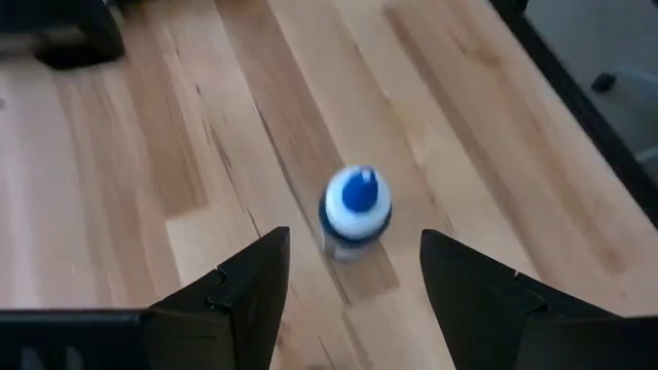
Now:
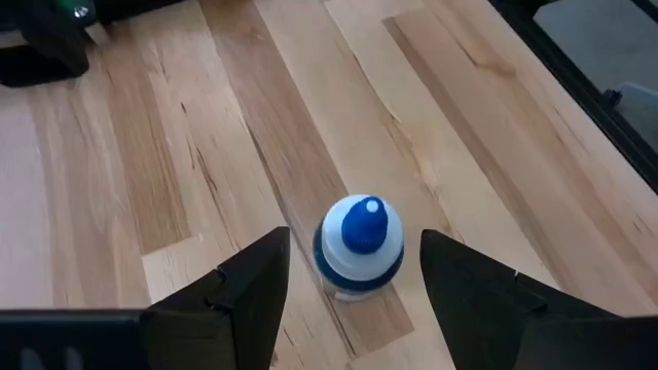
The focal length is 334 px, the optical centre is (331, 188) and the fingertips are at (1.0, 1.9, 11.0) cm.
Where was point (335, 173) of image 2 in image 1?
[334, 148]
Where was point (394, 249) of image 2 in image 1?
[383, 210]
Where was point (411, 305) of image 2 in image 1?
[398, 265]
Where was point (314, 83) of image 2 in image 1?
[317, 68]
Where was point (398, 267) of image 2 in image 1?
[386, 226]
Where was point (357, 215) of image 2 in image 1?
[356, 183]
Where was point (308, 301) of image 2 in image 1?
[311, 261]
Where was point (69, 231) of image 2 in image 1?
[99, 199]
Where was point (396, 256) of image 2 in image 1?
[385, 217]
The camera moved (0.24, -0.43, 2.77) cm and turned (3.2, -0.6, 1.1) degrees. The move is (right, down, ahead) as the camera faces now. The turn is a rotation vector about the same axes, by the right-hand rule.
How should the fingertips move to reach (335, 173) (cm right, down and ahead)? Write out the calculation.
Match in image 1: (334, 148)
Lens distortion: small
Without the rotation = (334, 148) rotated by (-3.2, 0.6, -1.1) degrees = (337, 167)
Shift in y = 167 - 173 = -6 px, too small to triangulate
Depth by eye ≈ 22.1 cm
Right of the camera = (x - centre x) * depth / focal length = (335 - 331) * 22.1 / 334 = 0.3 cm
Down from the camera = (y - centre y) * depth / focal length = (173 - 188) * 22.1 / 334 = -1.0 cm
From the fingertips = (right, down, depth) - fingertips = (0.3, -1.0, 22.1) - (1.0, 1.9, 11.0) = (-0.7, -2.9, 11.1) cm
Between the fingers? no
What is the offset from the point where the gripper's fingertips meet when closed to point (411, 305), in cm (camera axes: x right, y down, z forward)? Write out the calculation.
Match in image 1: (398, 265)
Lens distortion: small
Without the rotation = (398, 265) rotated by (-3.2, 0.6, -1.1) degrees = (404, 284)
Shift in y = 284 - 305 = -21 px
Pixels from centre = 284 - 188 = 96 px
Depth = (focal length * move down - pixels from centre * move ahead) / shift = (334 * (-0.43) - 96 * 2.77) / (-21) = (-143.62 - 265.92) / (-21) = -409.54 / (-21) = 19.5 cm
Right of the camera = (x - centre x) * depth / focal length = (411 - 331) * 19.5 / 334 = 4.7 cm
Down from the camera = (y - centre y) * depth / focal length = (305 - 188) * 19.5 / 334 = 6.8 cm
From the fingertips = (right, down, depth) - fingertips = (4.7, 6.8, 19.5) - (1.0, 1.9, 11.0) = (3.7, 4.9, 8.5) cm
Between the fingers? no
